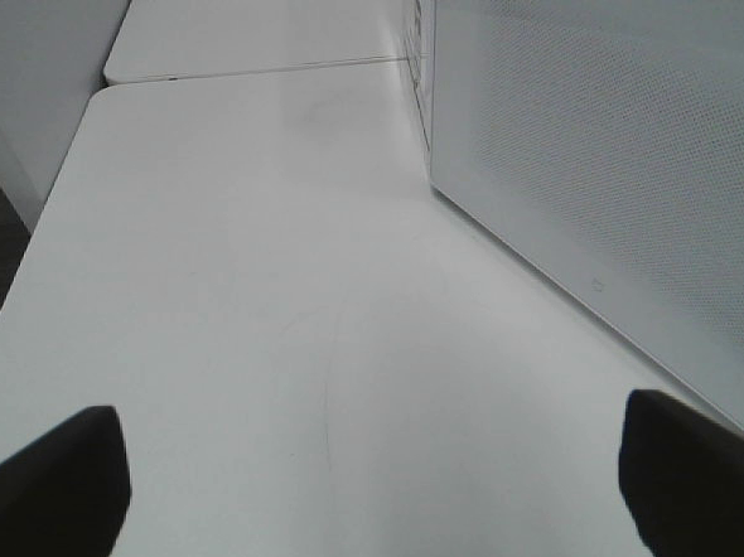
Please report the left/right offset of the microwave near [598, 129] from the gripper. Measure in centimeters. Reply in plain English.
To be in line with the microwave near [598, 129], the fingertips should slide 13.6 centimeters right.
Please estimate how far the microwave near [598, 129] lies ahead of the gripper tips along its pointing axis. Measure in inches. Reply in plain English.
For the fingertips to be even with the microwave near [598, 129], the arm must advance 10.2 inches.
